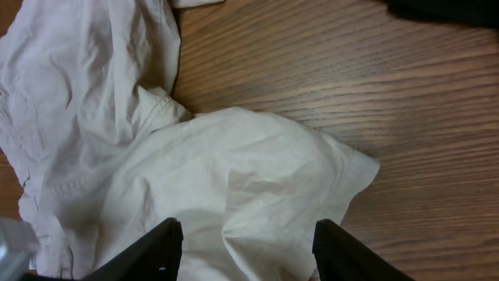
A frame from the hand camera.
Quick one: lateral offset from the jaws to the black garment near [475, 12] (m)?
0.196 m to the right to line up with the black garment near [475, 12].
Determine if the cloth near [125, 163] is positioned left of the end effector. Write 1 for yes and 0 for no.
1
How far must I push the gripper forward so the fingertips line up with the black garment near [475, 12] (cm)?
The black garment near [475, 12]: 17.2 cm.
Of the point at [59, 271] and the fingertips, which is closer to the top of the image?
The fingertips are nearer the top of the image than the point at [59, 271].
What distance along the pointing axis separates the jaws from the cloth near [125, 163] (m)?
Roughly 0.200 m.
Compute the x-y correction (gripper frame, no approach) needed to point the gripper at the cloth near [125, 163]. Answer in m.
The in-plane displacement from the gripper axis to the cloth near [125, 163] amounts to 0.152 m to the left and 0.086 m down.
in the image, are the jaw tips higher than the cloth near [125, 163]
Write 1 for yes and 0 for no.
0.
